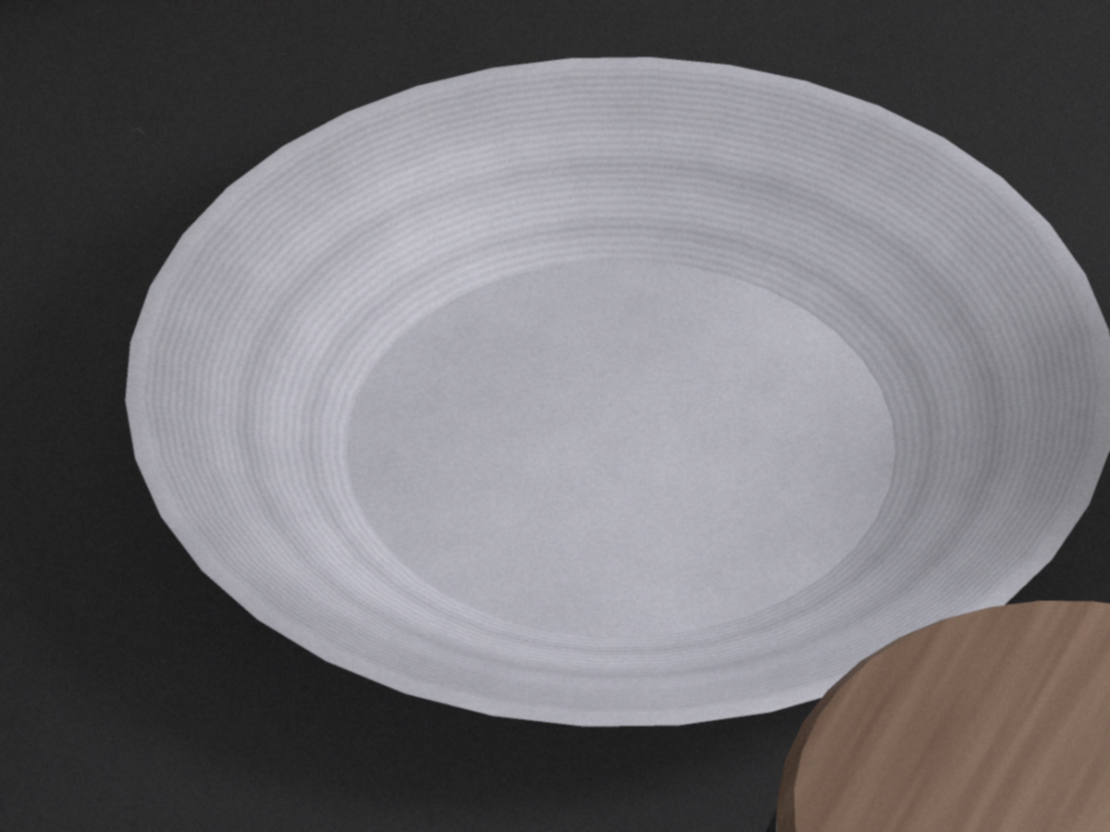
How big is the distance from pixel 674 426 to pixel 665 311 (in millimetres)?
30

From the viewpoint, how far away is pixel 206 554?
0.71m

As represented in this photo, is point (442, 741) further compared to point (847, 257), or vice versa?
point (847, 257)

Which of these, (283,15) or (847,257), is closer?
(847,257)

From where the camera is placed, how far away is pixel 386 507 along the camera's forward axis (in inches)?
29.36

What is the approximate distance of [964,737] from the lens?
543 mm

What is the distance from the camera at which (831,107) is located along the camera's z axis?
31.33 inches

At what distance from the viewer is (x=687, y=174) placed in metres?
0.80

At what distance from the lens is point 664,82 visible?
0.80m

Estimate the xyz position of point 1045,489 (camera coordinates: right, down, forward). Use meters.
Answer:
(0.080, 0.012, 0.727)

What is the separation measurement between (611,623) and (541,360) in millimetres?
65

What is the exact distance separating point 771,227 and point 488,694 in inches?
5.30

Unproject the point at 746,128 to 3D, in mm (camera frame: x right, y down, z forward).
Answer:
(35, -52, 798)

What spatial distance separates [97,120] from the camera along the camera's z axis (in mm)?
828

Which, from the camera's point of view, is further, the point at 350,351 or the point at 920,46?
the point at 920,46

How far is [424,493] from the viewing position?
0.75 m

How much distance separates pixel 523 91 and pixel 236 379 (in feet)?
0.28
